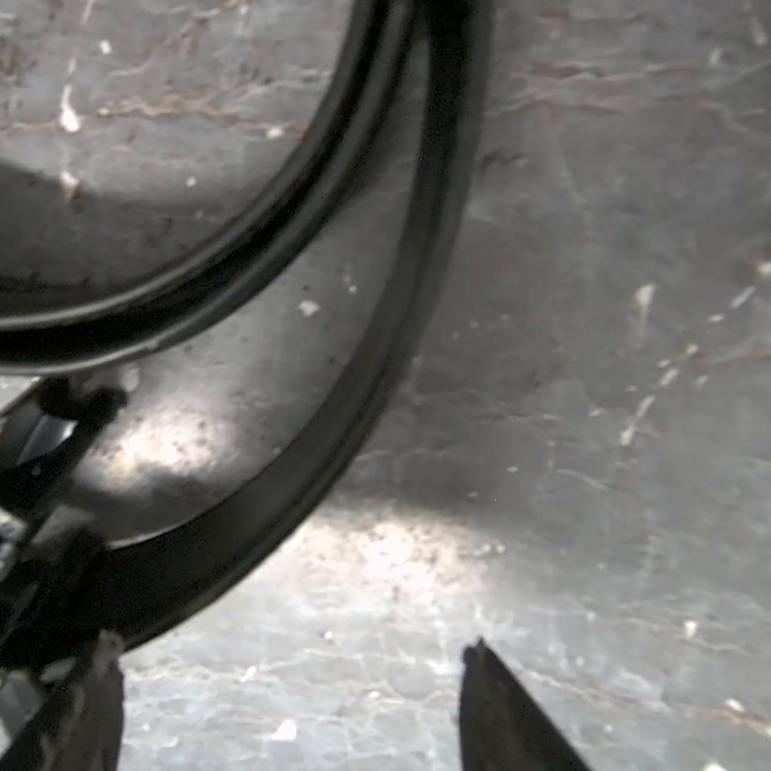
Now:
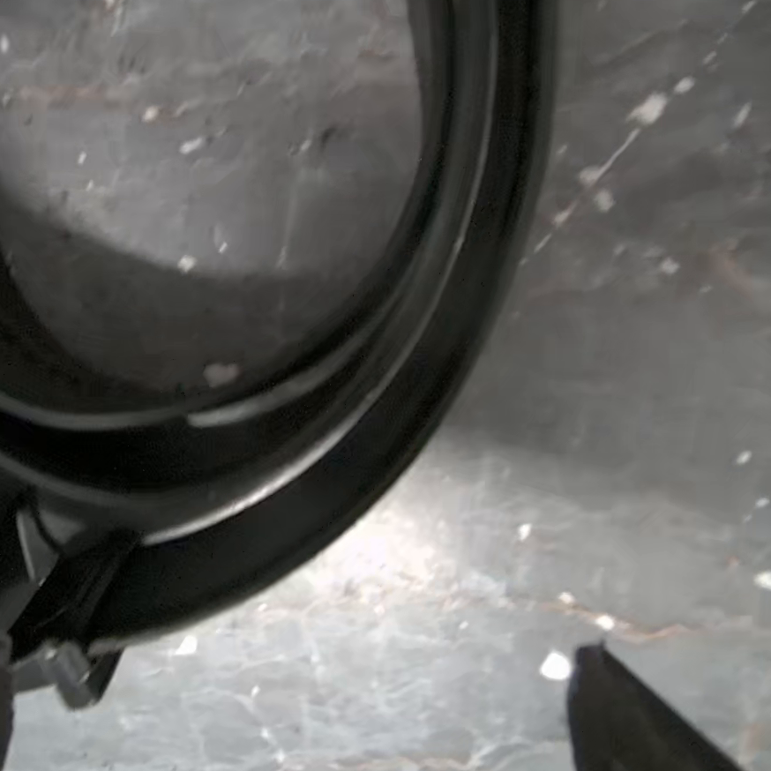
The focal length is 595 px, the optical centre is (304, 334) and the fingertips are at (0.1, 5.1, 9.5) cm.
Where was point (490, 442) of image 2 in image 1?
[657, 525]
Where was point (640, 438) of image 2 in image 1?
out of view
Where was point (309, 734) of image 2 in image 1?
out of view
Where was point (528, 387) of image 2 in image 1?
[710, 464]
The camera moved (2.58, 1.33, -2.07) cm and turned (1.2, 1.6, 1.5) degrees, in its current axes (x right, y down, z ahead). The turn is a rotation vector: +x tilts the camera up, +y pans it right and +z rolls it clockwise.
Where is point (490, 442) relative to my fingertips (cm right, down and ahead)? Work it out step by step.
In image 1: (657, 525)
Lens distortion: small
With the camera's turn undone = (657, 525) rotated by (-1.2, -1.6, -1.5) degrees = (642, 527)
Shift in x = 642 - 490 = 152 px
Pixels from centre = 642 - 304 = 338 px
Depth = (focal length * move right - pixels from centre * move ahead) / shift = (595 * 2.58 - 338 * (-2.07)) / 152 = (1535.1 - (-699.66)) / 152 = 2234.76 / 152 = 14.7 cm
Right of the camera ≈ 4.6 cm
Down from the camera ≈ 2.5 cm
From the fingertips = (right, down, depth) - fingertips = (4.6, 2.5, 14.7) - (0.1, 5.1, 9.5) = (4.5, -2.6, 5.2) cm
Between the fingers? no
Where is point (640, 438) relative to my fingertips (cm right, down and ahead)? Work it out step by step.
In image 1: out of view, so can't triangulate
Depth by eye ≈ 14.4 cm
Right of the camera = (x - centre x) * depth / focal length = (640 - 304) * 14.4 / 595 = 8.1 cm
Down from the camera = (y - centre y) * depth / focal length = (438 - 334) * 14.4 / 595 = 2.5 cm
From the fingertips = (right, down, depth) - fingertips = (8.1, 2.5, 14.4) - (0.1, 5.1, 9.5) = (8.0, -2.6, 4.9) cm
Between the fingers? no
